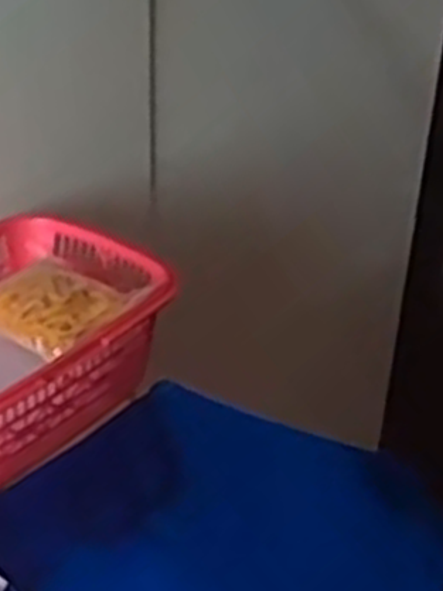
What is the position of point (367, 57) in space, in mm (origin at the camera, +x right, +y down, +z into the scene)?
(172, -284, 1403)

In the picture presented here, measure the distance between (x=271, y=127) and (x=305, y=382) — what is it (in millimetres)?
361

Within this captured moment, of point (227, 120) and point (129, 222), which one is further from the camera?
point (227, 120)

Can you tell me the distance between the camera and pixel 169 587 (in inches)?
23.22

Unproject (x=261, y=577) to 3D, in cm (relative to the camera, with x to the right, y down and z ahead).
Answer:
(2.1, 14.9, 59.7)

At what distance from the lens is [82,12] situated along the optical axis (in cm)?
78.5

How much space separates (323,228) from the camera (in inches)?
59.09

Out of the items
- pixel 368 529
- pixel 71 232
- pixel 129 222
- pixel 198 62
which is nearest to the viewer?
pixel 368 529

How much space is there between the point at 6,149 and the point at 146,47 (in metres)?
0.124

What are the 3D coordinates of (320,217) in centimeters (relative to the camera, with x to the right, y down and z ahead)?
(12.6, -10.0, 149.5)

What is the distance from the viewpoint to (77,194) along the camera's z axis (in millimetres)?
852

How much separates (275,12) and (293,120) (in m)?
0.135

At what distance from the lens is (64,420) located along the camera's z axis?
65.4cm

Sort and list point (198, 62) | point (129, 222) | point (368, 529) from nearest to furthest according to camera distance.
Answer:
point (368, 529) → point (129, 222) → point (198, 62)

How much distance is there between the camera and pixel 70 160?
84.2 centimetres

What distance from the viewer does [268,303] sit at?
1.544m

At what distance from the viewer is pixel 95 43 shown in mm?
802

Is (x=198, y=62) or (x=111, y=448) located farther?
(x=198, y=62)

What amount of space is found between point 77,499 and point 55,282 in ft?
0.428

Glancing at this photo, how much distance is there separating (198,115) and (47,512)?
882 mm

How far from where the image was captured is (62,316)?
651 mm

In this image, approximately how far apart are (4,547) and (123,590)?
0.069 meters

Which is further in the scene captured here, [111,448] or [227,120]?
[227,120]
